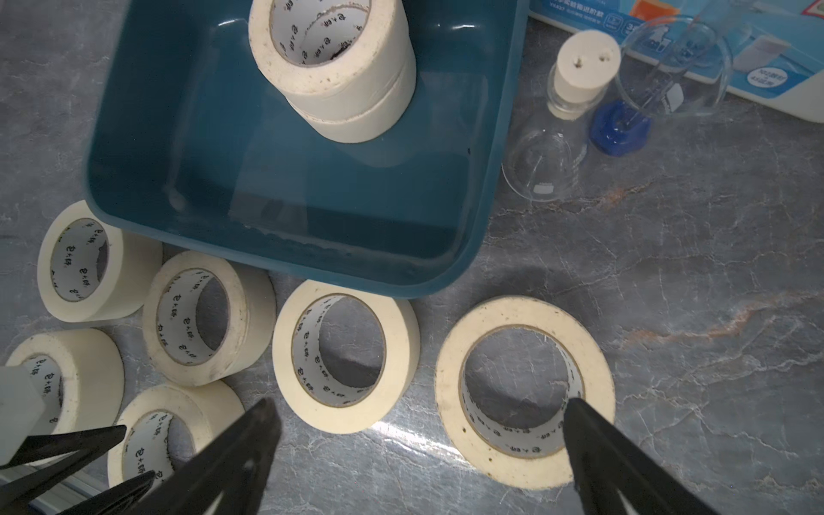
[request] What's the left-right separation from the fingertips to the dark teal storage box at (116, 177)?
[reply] Left: 28.6 centimetres.
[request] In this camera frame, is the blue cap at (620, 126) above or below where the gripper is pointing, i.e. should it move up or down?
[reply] Up.
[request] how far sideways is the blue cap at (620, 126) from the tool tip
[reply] Right: 15.2 centimetres.
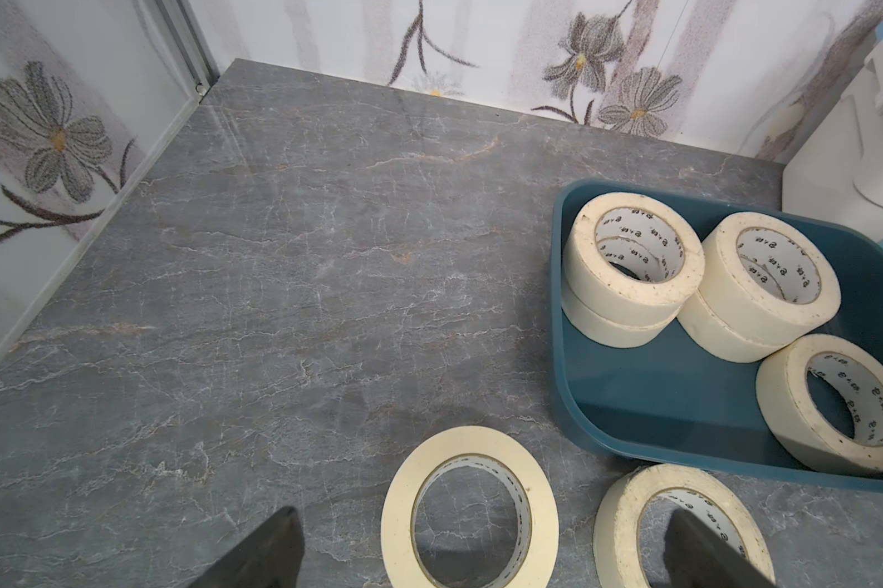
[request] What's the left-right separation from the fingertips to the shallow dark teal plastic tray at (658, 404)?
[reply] Right: 16.0 centimetres.
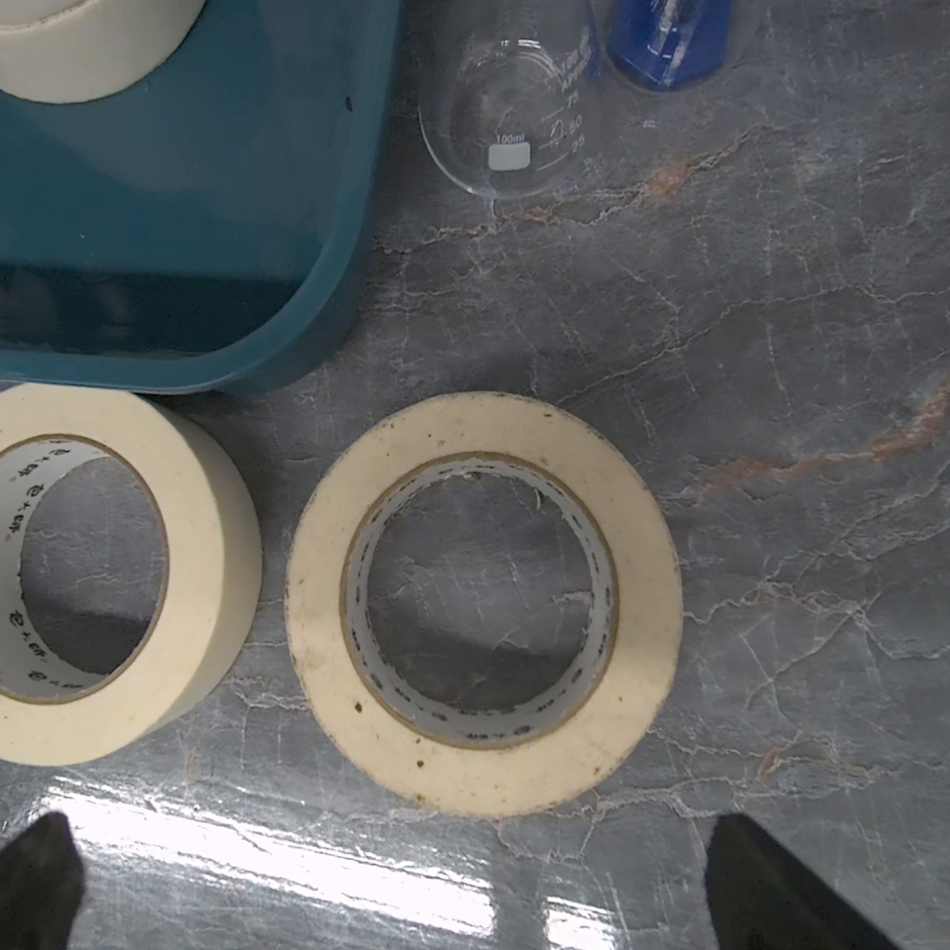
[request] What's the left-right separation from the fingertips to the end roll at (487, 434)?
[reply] Right: 2.9 centimetres.
